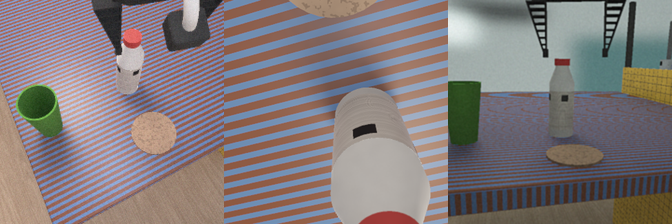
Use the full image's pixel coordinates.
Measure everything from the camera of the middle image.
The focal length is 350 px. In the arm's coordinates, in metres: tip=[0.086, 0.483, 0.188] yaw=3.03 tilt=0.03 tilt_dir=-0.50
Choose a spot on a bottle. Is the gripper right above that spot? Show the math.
Bottle: pixel (377, 173)
Where the gripper would land: (336, 84)
Offset right in the image ≈ 0.021 m
Offset up in the image ≈ -0.007 m
Image right, in the arm's axes = (cos(yaw), sin(yaw)) = (cos(3.03), sin(3.03)) = (-0.994, 0.111)
Image up, in the arm's axes = (-sin(yaw), cos(yaw)) = (-0.111, -0.994)
Move = offset right × image right + offset up × image up = 0.021 × (-0.994, 0.111) + (-0.007) × (-0.111, -0.994) = (-0.020, 0.009) m
Goal = tip + move = (0.086, 0.483) + (-0.020, 0.009) = (0.066, 0.492) m
Distance to move = √((-0.020)² + 0.009²) = 0.022 m
Lined up (within 0.02 m)? 0.022 ≥ 0.02, so no
